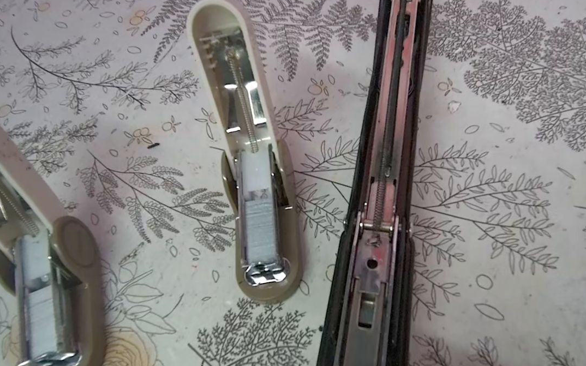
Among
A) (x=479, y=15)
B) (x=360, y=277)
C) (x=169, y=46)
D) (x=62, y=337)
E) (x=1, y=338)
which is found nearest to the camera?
(x=360, y=277)

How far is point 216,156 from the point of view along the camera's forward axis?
19.9cm

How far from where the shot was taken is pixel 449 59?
19.9 centimetres

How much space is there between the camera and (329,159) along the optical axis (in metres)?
0.18

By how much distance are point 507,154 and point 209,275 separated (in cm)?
14.8

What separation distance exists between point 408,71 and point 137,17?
0.20 meters

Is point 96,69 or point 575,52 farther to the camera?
point 96,69

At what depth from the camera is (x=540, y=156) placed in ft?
0.53

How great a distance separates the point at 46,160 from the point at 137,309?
0.11 metres

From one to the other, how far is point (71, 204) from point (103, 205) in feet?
0.06

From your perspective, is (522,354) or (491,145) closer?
(522,354)

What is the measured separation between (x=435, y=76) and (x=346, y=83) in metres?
0.05

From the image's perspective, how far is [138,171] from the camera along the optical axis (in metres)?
0.20

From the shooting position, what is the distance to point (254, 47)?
0.488 feet

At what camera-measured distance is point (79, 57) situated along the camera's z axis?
0.26 metres

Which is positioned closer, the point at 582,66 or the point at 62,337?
the point at 62,337

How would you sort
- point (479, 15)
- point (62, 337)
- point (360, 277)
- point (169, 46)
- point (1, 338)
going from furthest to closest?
point (169, 46), point (479, 15), point (1, 338), point (62, 337), point (360, 277)

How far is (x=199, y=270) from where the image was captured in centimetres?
16.9

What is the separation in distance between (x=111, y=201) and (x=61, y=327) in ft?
0.21

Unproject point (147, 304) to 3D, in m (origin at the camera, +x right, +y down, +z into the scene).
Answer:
(-0.062, 0.050, 0.167)

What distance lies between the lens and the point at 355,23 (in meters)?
0.23

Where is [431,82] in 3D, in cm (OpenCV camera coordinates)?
(7.5, -5.0, 19.4)

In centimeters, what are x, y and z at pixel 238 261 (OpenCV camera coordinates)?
(-2.2, 3.2, 16.1)
